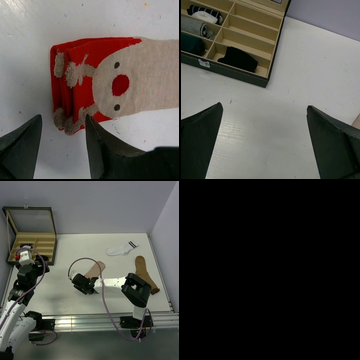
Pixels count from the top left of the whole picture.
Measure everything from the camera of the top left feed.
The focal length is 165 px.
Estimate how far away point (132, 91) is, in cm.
17.0
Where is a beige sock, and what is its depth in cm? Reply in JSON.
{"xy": [157, 79], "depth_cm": 18.2}
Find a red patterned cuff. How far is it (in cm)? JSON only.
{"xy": [78, 54], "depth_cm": 12.4}
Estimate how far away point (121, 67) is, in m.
0.15
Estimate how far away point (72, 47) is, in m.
0.13
